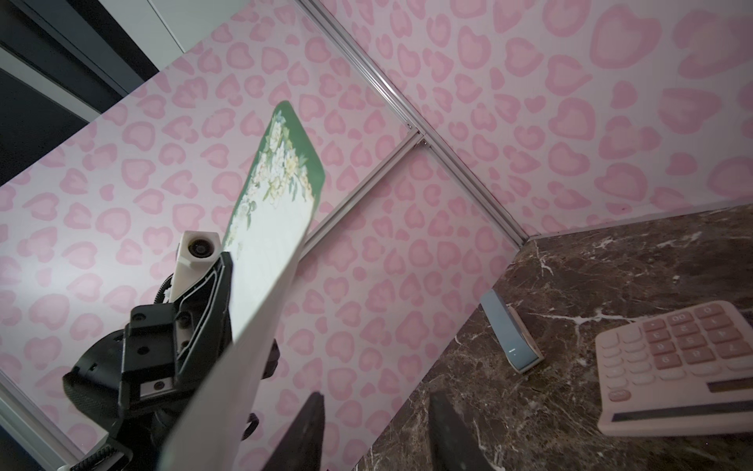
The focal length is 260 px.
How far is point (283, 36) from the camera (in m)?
0.722
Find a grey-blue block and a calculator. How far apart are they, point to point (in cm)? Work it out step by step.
Grey-blue block: at (524, 357), depth ≈ 37.3 cm
Calculator: at (675, 362), depth ≈ 24.2 cm
Difference across the image ≈ 8.4 cm
Depth difference = 37.3 - 24.2 = 13.1 cm
Straight-line distance = √(difference across the image² + depth difference²) = √(8.4² + 13.1²) = 15.6 cm
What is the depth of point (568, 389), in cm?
32.4
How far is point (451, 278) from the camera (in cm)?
71.4
